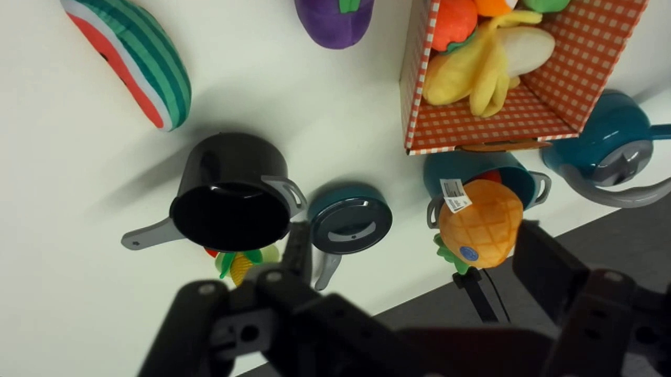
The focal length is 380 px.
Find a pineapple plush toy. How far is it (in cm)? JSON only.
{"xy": [482, 225], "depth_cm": 37.0}
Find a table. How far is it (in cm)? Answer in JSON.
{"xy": [356, 105], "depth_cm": 42.6}
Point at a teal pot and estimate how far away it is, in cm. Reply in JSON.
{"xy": [443, 166], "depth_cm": 45.8}
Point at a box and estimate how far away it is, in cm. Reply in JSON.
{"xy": [581, 67], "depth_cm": 35.7}
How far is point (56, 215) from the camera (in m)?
0.45
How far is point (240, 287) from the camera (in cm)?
11.9
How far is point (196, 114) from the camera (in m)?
0.40
